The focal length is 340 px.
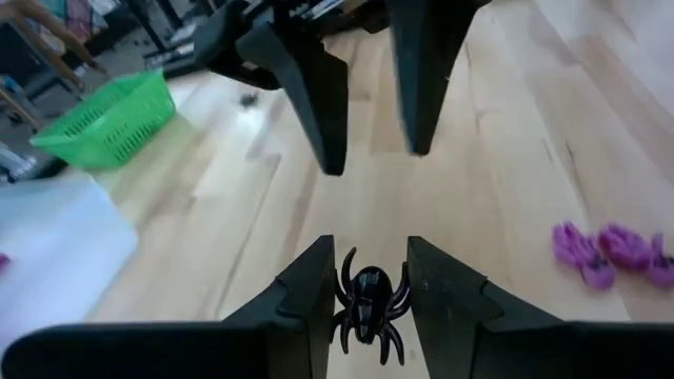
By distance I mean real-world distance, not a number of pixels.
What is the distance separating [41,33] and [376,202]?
609.4cm

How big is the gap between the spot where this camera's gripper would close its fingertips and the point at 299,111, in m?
0.086

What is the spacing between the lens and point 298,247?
0.238 meters

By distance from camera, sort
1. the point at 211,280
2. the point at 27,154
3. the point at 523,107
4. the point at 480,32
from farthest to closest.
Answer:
the point at 27,154
the point at 480,32
the point at 523,107
the point at 211,280

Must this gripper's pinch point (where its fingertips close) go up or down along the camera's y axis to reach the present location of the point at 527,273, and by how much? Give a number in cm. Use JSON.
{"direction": "down", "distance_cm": 2.3}

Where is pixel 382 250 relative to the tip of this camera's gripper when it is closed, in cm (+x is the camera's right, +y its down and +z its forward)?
(1.7, 1.7, 10.6)

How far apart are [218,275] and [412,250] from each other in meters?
0.187

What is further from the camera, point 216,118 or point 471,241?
point 216,118

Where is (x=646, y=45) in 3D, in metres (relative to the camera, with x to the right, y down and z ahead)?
(0.250, -0.120, 0.276)

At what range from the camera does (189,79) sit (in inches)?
23.10

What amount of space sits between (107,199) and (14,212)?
157 millimetres

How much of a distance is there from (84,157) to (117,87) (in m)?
0.148

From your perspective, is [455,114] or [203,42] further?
[455,114]

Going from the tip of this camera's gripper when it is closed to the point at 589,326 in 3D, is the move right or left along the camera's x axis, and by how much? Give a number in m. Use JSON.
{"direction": "right", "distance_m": 0.018}

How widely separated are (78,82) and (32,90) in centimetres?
57.6

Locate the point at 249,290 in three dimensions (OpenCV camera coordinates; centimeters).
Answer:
(-6.0, 6.4, 22.5)

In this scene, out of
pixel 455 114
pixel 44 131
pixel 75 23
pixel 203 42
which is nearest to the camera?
pixel 203 42

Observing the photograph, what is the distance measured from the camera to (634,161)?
203 millimetres

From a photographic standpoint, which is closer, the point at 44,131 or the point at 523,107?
the point at 523,107

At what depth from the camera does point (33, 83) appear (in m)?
3.704

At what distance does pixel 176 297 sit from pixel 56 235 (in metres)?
0.209

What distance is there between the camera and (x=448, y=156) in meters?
0.257

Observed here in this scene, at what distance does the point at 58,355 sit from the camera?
35 millimetres

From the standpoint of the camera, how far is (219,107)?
0.456 metres

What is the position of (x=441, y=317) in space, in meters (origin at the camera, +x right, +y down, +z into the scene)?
(0.022, 0.027, 0.074)

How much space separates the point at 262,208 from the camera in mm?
279

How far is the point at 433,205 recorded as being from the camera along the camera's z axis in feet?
0.747
